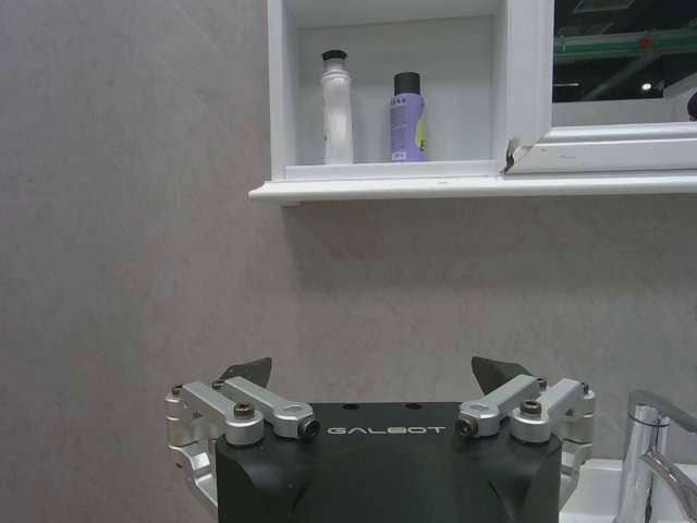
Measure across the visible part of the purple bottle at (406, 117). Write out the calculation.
Physical size ≈ 4.1 cm
Opposite edges: (391, 117), (423, 117)
Size in pixels = 423 − 391 = 32 px
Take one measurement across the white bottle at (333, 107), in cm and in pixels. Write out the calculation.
Physical size ≈ 3.3 cm
Opposite edges: (324, 107), (350, 107)
Size in pixels = 350 − 324 = 26 px
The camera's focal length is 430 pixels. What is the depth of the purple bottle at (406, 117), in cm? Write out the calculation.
Distance from the camera = focal length × physical size / size in pixels = 430 × 4.1 / 32 = 55.1 cm
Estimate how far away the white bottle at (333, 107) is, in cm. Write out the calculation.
Distance from the camera = focal length × physical size / size in pixels = 430 × 3.3 / 26 = 54.6 cm
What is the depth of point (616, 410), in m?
0.597
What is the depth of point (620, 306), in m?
0.584
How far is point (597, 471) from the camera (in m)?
0.583
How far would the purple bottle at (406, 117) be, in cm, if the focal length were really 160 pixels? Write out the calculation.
Distance from the camera = focal length × physical size / size in pixels = 160 × 4.1 / 32 = 20.5 cm
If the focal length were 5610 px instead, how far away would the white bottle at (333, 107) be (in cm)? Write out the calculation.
Distance from the camera = focal length × physical size / size in pixels = 5610 × 3.3 / 26 = 712.0 cm
